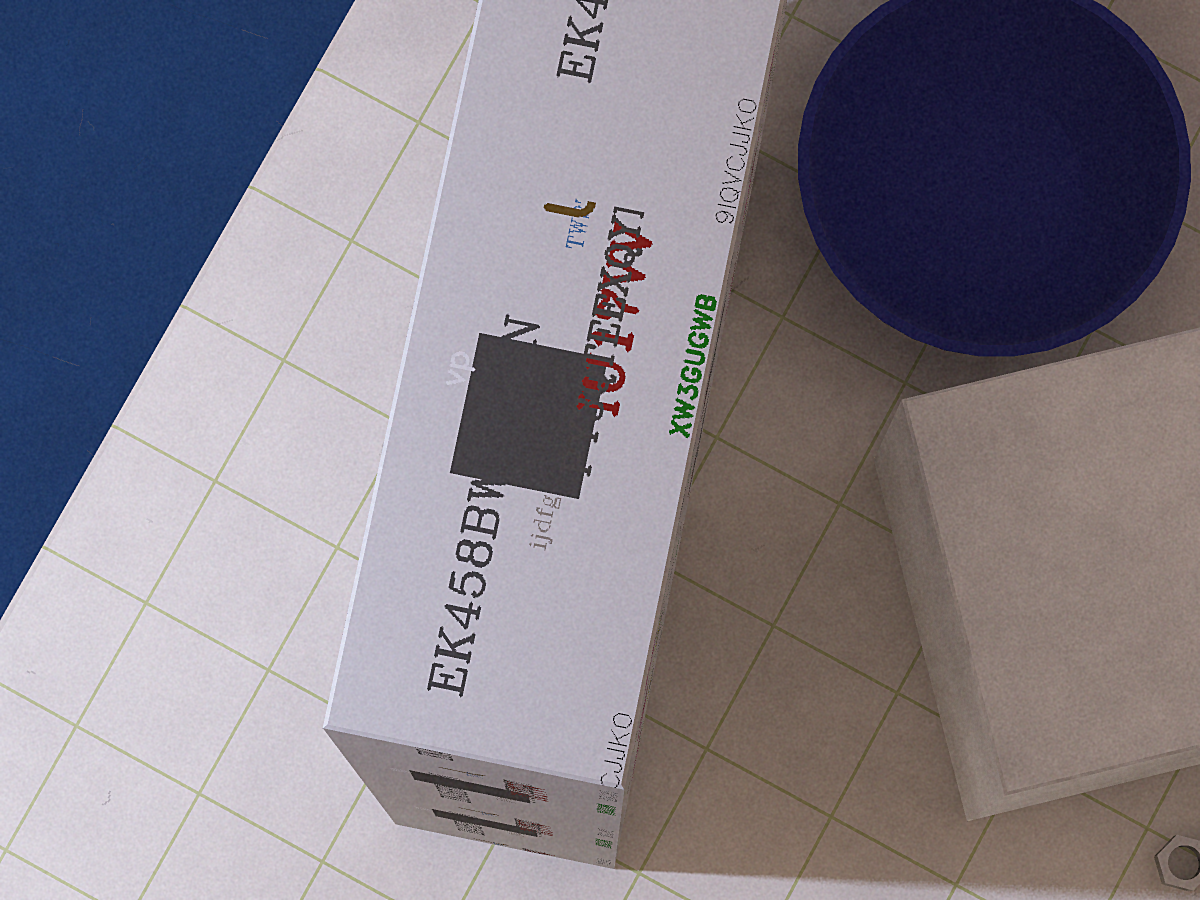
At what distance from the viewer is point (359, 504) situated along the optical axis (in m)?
1.058

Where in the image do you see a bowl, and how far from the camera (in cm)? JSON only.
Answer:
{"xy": [994, 170], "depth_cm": 106.9}

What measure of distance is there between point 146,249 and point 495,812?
3.289ft

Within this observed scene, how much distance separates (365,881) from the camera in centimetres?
104.3

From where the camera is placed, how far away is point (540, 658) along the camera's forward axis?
2.488 ft

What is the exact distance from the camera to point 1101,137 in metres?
1.065

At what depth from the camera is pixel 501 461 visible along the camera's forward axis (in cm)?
76.4

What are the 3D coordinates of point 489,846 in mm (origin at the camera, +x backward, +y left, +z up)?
(-1045, 29, -102)

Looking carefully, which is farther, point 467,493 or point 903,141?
point 903,141

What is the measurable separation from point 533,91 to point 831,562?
30.7 cm

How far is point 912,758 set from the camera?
104.9 cm

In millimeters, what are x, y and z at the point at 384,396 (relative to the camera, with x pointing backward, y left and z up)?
(-1063, 57, 14)

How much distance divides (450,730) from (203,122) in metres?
1.159

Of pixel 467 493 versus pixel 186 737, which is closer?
pixel 467 493

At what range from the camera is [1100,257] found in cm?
105.8

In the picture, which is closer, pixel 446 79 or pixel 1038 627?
pixel 1038 627

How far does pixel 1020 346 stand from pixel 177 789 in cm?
24.5

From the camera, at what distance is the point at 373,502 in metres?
0.763
